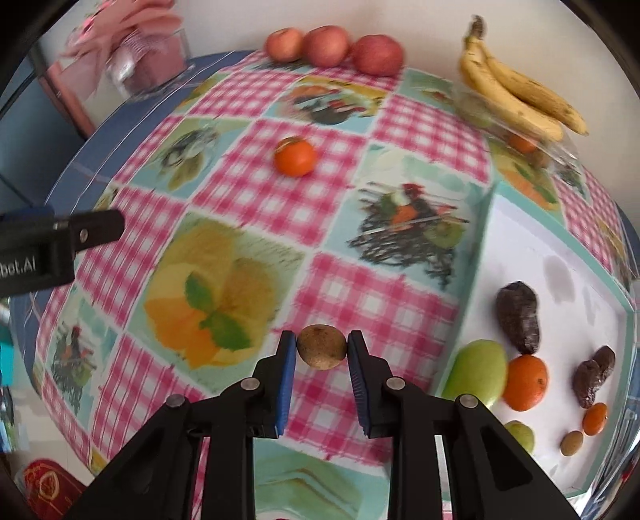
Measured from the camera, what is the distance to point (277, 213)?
17.6cm

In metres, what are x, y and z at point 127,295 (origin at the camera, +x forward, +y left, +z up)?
(0.159, 0.159, -0.017)

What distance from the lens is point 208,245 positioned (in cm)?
17.0

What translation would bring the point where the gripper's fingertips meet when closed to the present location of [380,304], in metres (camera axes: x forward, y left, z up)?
(0.022, -0.038, 0.018)

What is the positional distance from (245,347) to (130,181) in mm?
234

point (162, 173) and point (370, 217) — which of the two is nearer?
point (370, 217)

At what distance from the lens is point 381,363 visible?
0.285 ft

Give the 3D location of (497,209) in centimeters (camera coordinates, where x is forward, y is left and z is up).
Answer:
(16.6, -15.4, 5.6)

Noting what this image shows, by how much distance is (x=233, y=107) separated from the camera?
0.748 ft

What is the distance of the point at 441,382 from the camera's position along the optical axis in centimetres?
10.6

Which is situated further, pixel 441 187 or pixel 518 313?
pixel 441 187

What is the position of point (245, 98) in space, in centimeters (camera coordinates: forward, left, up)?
(23.2, 8.9, 21.5)

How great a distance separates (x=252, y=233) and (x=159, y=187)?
127 mm

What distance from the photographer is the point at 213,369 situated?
14.0 cm

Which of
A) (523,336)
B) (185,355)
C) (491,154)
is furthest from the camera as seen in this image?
(491,154)

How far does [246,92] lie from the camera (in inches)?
9.33

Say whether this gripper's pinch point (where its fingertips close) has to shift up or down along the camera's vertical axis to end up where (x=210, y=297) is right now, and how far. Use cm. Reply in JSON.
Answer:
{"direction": "up", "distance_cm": 2.1}

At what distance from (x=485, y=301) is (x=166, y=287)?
9.20 inches

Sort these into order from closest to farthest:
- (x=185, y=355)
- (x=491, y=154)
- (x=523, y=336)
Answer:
(x=523, y=336) < (x=185, y=355) < (x=491, y=154)

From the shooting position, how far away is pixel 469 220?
0.555 ft

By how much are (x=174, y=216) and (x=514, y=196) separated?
287 millimetres

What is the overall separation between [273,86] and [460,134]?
230 mm

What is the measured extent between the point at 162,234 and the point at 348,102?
230mm

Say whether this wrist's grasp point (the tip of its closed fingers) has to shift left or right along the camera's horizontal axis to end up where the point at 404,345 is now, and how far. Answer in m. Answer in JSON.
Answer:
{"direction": "right", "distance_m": 0.052}

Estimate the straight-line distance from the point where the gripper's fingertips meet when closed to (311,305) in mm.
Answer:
30

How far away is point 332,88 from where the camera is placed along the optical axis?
9.07 inches

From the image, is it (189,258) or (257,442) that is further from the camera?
(189,258)
